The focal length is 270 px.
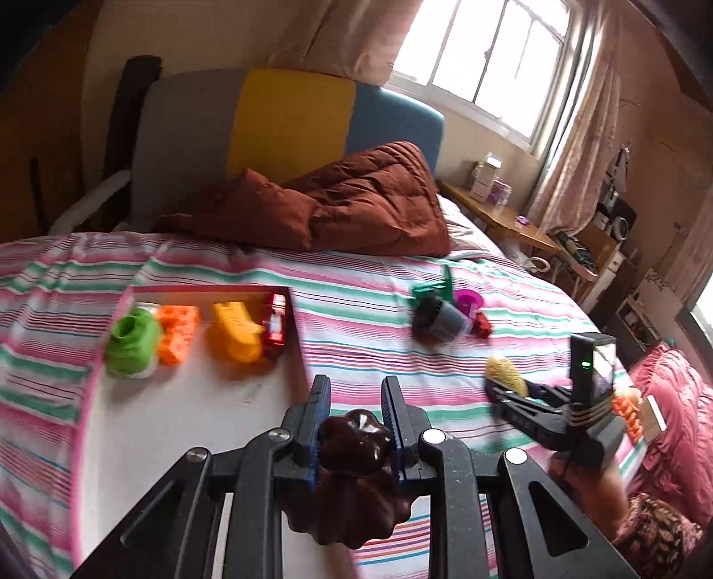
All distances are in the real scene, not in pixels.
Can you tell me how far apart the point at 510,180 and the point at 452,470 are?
5.838 feet

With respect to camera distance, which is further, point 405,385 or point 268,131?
point 268,131

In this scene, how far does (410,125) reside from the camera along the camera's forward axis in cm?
81.0

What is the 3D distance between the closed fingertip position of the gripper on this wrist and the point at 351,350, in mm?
157

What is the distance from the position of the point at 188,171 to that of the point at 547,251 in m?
1.488

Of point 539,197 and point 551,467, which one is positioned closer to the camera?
point 551,467

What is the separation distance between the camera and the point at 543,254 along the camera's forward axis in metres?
1.118

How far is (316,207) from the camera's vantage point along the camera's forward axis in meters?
0.415

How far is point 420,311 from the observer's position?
33.0cm

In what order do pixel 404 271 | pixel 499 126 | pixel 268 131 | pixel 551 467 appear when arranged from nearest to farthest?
pixel 551 467 < pixel 404 271 < pixel 268 131 < pixel 499 126

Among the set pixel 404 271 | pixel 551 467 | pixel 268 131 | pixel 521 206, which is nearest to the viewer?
pixel 551 467

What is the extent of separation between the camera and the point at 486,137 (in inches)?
45.00

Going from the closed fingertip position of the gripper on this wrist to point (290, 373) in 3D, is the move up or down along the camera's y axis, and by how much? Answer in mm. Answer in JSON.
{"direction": "down", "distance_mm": 21}

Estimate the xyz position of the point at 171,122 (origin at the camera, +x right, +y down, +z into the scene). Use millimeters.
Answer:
(-600, -623, 588)

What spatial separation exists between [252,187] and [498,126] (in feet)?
5.035

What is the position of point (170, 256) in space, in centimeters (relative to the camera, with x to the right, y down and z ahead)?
(-25.7, -7.8, 31.7)

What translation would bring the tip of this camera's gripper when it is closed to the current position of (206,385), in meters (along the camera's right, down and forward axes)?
(-0.126, 0.028, 0.075)

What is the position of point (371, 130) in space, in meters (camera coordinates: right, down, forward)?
(0.060, -0.618, 0.787)

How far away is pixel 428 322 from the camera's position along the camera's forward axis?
32.0cm

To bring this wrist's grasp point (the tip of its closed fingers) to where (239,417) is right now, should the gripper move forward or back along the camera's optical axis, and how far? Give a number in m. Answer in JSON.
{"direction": "forward", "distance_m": 0.064}

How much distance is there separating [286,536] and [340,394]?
0.136 metres

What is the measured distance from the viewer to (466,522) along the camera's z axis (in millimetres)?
42

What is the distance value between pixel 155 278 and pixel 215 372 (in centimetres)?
17.2

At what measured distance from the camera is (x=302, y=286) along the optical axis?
344 mm

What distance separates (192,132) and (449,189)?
1.091 m

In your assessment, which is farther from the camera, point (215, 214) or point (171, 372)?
point (215, 214)

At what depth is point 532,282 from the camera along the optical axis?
0.608 meters
